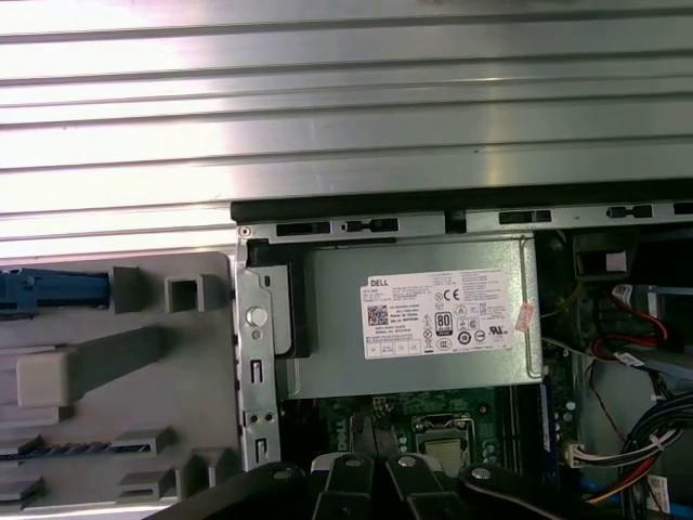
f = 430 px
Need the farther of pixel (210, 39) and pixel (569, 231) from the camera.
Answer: Pixel (210, 39).
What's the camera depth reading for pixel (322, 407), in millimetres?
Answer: 358 millimeters.
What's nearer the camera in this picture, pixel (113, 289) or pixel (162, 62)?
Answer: Pixel (113, 289).
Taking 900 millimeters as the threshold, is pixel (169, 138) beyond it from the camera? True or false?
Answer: False.
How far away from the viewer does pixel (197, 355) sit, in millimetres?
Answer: 370 millimeters.
